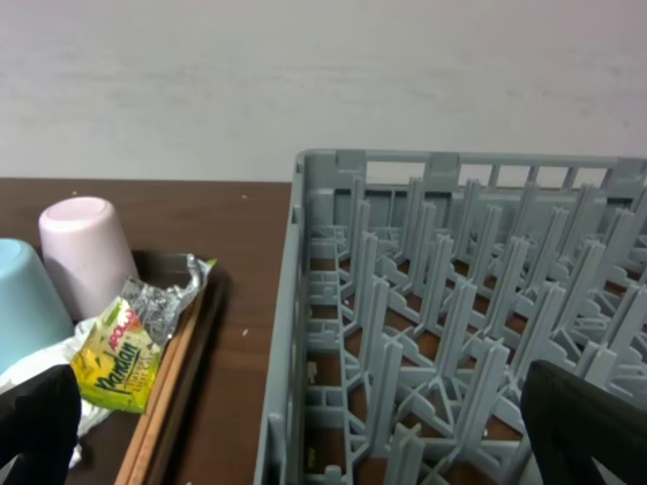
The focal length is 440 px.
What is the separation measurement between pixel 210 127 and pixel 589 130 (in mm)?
498

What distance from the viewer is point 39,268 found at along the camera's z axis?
29.4cm

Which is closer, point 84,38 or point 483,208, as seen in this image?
point 483,208

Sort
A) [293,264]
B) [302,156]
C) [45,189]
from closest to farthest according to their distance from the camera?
[293,264]
[302,156]
[45,189]

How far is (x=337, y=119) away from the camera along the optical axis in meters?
0.571

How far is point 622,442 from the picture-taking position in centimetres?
6.7

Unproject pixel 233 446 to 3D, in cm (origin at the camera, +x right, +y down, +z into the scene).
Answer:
(-5.5, 12.5, 26.4)

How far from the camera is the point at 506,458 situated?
9.68 inches

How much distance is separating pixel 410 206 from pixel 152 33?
0.371 m

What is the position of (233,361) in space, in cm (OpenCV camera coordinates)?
(-6.7, 8.9, 32.3)

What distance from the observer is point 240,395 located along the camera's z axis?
0.297 meters

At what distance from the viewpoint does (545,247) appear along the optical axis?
36.8cm

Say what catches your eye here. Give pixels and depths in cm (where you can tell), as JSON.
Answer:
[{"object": "wrapper", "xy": [123, 357], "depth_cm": 29.5}, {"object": "rack", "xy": [481, 297]}]

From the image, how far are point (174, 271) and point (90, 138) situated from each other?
0.291 m

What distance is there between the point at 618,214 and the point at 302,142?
1.186ft

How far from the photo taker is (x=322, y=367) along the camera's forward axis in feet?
1.026

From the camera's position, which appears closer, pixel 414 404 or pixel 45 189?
pixel 414 404

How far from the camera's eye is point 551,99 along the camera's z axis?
56.6 centimetres
